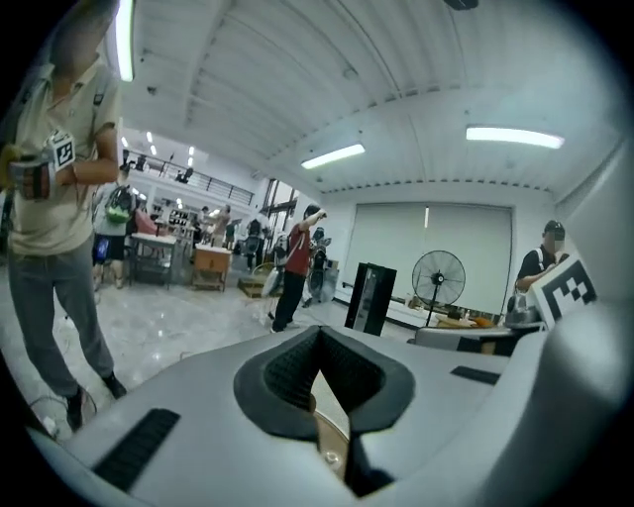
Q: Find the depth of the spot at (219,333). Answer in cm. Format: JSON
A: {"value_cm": 130.7}
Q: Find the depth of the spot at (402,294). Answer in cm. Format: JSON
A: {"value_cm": 274.5}
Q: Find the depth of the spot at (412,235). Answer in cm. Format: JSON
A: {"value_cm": 278.6}
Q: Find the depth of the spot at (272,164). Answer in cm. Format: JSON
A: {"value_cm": 292.9}
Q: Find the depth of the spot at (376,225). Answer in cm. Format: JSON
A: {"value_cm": 331.8}
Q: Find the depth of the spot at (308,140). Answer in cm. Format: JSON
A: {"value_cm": 208.9}
